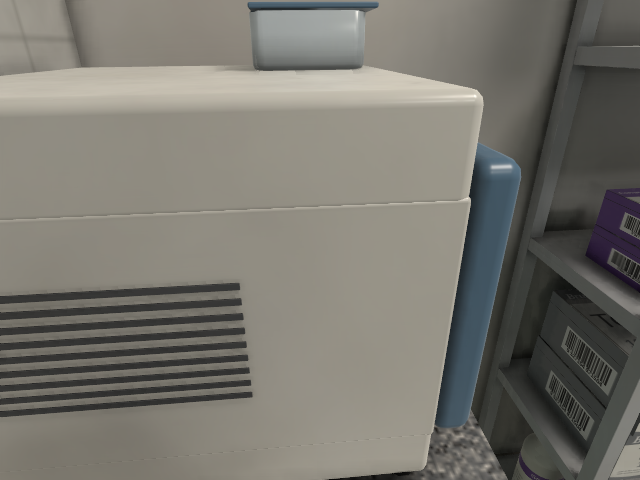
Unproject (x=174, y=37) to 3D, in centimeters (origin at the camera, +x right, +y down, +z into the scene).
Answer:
(-25.1, -34.9, 68.5)

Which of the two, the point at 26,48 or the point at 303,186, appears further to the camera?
the point at 26,48

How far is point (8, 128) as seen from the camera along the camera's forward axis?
22.8 cm

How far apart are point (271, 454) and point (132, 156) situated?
28.9 centimetres

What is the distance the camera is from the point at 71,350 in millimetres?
298

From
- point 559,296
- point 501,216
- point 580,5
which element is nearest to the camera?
point 501,216

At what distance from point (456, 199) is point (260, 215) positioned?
0.13m

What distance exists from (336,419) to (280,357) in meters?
0.09

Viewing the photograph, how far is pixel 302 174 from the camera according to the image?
0.26 metres

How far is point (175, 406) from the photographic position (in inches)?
13.07

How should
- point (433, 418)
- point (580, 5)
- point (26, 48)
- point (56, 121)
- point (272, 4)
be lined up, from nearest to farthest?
point (56, 121), point (433, 418), point (272, 4), point (26, 48), point (580, 5)

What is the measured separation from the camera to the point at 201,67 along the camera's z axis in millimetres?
557

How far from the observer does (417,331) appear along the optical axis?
1.052ft

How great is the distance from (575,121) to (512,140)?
132 mm

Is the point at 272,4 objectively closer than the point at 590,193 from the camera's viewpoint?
Yes

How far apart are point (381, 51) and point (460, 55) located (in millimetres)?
150

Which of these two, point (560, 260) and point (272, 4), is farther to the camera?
point (560, 260)

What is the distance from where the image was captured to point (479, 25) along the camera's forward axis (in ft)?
2.36

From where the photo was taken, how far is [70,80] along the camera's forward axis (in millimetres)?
348

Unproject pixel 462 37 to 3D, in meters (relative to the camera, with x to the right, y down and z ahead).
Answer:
(0.260, -0.370, 0.727)

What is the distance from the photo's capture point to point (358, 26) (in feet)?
1.45

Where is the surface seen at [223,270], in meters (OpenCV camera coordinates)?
(-0.068, 0.022, 0.280)

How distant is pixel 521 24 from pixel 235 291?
74.9 cm
